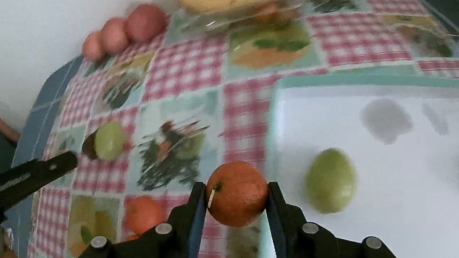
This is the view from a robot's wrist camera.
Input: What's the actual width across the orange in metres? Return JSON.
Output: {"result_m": 0.032}
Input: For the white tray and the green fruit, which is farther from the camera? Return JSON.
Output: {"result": "white tray"}
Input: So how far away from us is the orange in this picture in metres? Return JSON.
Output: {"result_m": 0.104}
